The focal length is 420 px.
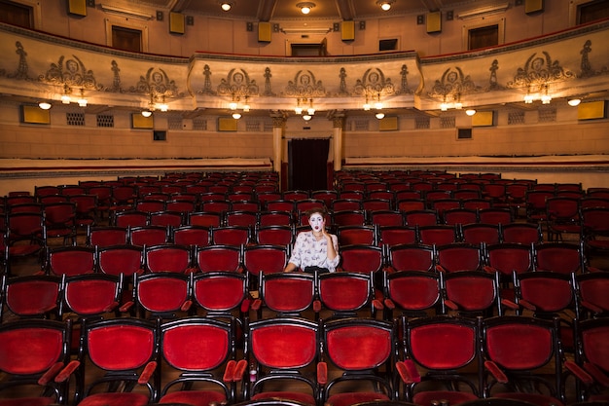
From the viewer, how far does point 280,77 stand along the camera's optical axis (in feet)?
51.7

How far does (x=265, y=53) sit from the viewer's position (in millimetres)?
19281

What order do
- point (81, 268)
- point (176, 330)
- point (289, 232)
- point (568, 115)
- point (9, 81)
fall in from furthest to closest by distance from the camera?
point (568, 115), point (9, 81), point (289, 232), point (81, 268), point (176, 330)

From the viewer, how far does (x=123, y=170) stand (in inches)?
610

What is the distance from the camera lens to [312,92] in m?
15.8

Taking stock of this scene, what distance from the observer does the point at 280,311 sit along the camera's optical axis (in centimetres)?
386

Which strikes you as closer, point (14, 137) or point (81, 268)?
point (81, 268)

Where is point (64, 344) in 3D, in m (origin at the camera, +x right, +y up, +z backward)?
(-1.63, -0.96, -2.83)

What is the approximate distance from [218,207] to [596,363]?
6092 mm

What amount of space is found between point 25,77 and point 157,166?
5367 mm

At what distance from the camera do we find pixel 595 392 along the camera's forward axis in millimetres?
2881

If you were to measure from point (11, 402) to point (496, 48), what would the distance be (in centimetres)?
1558

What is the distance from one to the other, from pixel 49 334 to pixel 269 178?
10.4 m

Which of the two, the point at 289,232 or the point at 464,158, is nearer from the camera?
the point at 289,232

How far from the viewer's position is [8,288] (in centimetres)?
370

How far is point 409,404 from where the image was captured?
75.5 inches

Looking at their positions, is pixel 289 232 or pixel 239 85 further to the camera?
pixel 239 85

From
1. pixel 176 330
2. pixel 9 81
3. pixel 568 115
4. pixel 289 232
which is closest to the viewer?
pixel 176 330

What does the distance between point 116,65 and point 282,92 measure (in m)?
5.88

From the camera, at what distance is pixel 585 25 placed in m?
11.8

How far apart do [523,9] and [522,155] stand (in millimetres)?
6064

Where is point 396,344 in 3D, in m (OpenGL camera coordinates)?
(0.62, -0.96, -2.83)

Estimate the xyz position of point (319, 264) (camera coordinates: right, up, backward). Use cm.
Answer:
(17, -68, -462)
